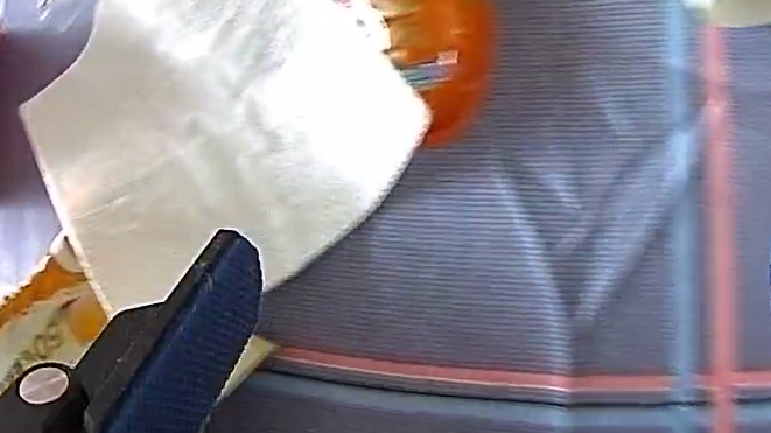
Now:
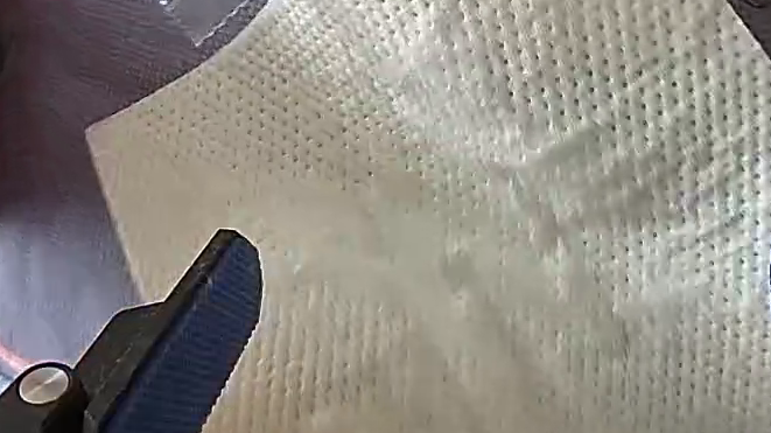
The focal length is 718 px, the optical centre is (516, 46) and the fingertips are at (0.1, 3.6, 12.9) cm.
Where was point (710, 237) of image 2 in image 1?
[297, 71]
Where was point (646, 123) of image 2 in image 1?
[248, 14]
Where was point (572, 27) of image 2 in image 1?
out of view
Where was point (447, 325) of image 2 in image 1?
[191, 159]
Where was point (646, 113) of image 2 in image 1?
[247, 9]
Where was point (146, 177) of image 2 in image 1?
[51, 124]
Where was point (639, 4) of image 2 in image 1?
out of view
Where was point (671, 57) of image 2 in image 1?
out of view
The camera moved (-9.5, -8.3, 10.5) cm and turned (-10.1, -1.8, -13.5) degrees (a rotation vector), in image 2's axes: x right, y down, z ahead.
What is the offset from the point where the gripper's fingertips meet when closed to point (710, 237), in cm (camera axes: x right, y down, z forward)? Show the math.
In image 1: (297, 71)
Lens distortion: small
With the camera's turn undone = (297, 71) rotated by (10.1, 1.8, 13.5) degrees = (333, -105)
Disparity in x = 333 - 710 = -377 px
Pixels from centre = 333 - 516 = -183 px
Depth = (focal length * move right - pixels from centre * move ahead) / disparity = (718 * (-9.5) - (-183) * 10.5) / (-377) = (-6821 - (-1921.5)) / (-377) = -4899.5 / (-377) = 13.0 cm
Right of the camera: about 3.7 cm
Down from the camera: about 3.6 cm
Offset = (right, down, depth) - fingertips = (3.7, 3.6, 13.0) - (0.1, 3.6, 12.9) = (3.6, 0.0, 0.1) cm
Between the fingers? maybe
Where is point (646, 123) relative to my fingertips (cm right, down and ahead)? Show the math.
In image 1: (248, 14)
Lens distortion: too large to triangulate
Estimated depth: about 11.8 cm
Right of the camera = (x - centre x) * depth / focal length = (646 - 516) * 11.8 / 718 = 2.1 cm
Down from the camera = (y - centre y) * depth / focal length = (123 - 46) * 11.8 / 718 = 1.3 cm
Offset = (right, down, depth) - fingertips = (2.1, 1.3, 11.8) - (0.1, 3.6, 12.9) = (2.0, -2.3, -1.1) cm
Between the fingers? no
